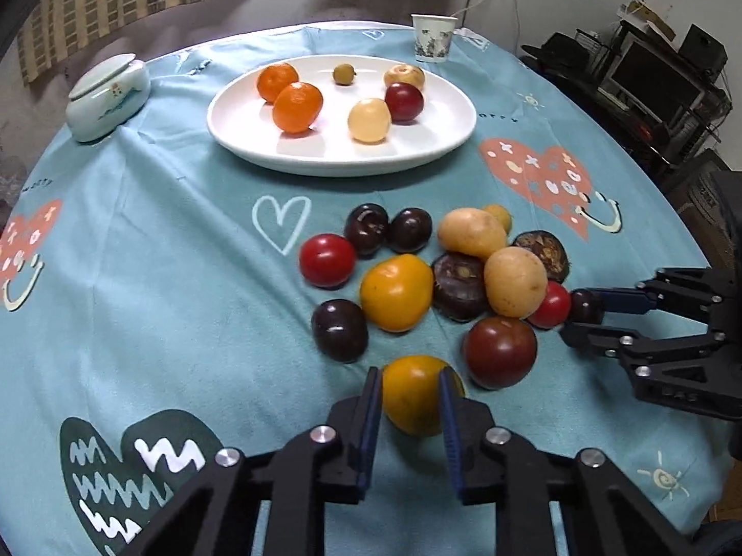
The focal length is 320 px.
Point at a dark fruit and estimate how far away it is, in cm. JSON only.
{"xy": [338, 320], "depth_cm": 14.8}
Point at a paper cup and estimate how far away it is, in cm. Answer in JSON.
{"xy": [432, 29], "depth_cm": 34.6}
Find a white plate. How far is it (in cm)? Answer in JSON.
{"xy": [239, 117], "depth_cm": 22.9}
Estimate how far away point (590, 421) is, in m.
0.167
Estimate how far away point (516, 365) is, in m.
0.147
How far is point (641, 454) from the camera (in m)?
0.158
